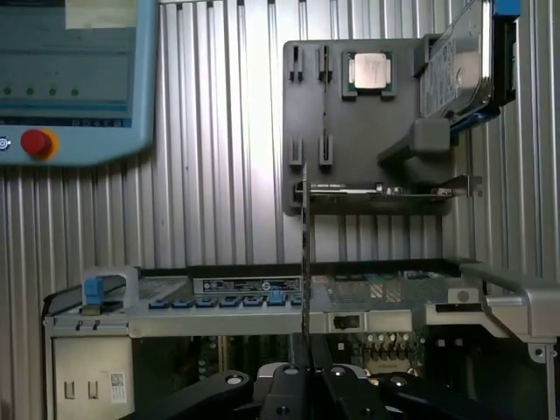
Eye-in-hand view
- Estimate how far from the lens the teach pendant seen at (69, 78) is.
- 0.417 m
- From where the camera sits, does the surface at (509, 319) lie nearer than the surface at (517, 206)? True or false?
- true
- What distance is the surface at (412, 140) from the camera at?
- 0.292 m
- Depth of the surface at (545, 73) from the viewer?
- 0.424 m
- What's the depth of the surface at (349, 101) in this frame?
- 0.425 m
- Estimate how far the surface at (416, 50) lies from the teach pendant seen at (69, 78) in the physical scene.
- 0.423 m
- what is distance of the surface at (415, 85) to the camera
- 0.421 m
- Estimate depth: the surface at (416, 50).
- 0.412 m
